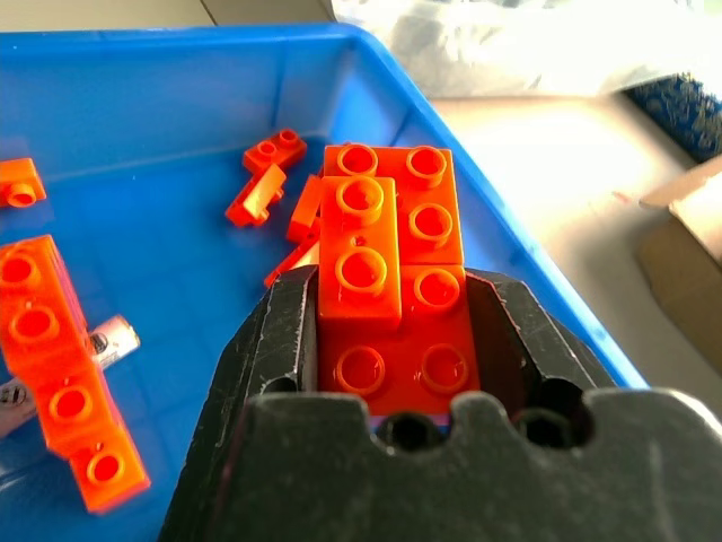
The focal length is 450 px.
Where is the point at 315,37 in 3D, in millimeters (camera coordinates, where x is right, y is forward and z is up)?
(-18, 203, 106)

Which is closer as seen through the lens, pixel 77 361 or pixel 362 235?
pixel 362 235

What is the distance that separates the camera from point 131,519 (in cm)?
13.6

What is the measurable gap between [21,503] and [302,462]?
13.2cm

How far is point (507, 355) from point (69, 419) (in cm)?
11.8

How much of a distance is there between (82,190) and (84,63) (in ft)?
0.18

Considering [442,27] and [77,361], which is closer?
[77,361]

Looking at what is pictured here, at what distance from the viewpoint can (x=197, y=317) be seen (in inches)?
6.95

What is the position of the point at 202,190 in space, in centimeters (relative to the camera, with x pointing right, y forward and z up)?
(-7.2, 20.9, 3.7)

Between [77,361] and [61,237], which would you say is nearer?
[77,361]

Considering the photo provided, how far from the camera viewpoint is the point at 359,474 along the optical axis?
0.05m

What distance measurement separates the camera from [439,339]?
3.47 inches

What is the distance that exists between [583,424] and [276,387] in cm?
4.3

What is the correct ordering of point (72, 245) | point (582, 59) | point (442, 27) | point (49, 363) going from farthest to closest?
point (582, 59) → point (442, 27) → point (72, 245) → point (49, 363)

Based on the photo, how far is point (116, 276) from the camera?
0.578 ft

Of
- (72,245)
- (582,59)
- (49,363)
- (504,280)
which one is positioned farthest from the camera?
(582,59)

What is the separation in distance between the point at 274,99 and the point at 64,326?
0.14 meters

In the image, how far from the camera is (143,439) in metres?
0.15

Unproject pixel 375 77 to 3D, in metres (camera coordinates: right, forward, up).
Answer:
(0.010, 0.210, 0.090)

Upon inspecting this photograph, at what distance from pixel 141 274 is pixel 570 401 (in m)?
0.17

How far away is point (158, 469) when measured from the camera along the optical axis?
0.14 metres

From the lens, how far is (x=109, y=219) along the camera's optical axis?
18.8cm

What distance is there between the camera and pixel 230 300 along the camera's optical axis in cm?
18.4
